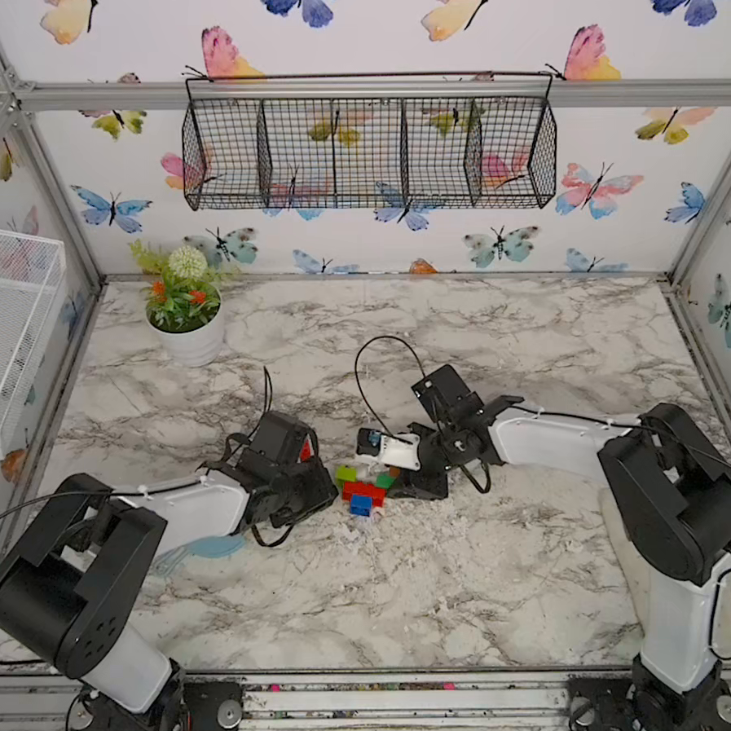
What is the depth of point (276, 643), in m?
0.813
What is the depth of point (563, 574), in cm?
86.6
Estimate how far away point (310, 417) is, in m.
1.030
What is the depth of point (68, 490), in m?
0.495
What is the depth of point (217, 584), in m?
0.861
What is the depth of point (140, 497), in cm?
52.8
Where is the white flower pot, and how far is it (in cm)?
(192, 346), 104.6 cm
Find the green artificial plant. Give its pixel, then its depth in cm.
(182, 293), 98.8 cm
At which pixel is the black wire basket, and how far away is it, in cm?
(378, 138), 99.0 cm
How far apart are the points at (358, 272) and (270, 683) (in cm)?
76.1
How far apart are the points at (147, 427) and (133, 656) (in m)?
0.486
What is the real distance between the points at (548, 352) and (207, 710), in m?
0.774
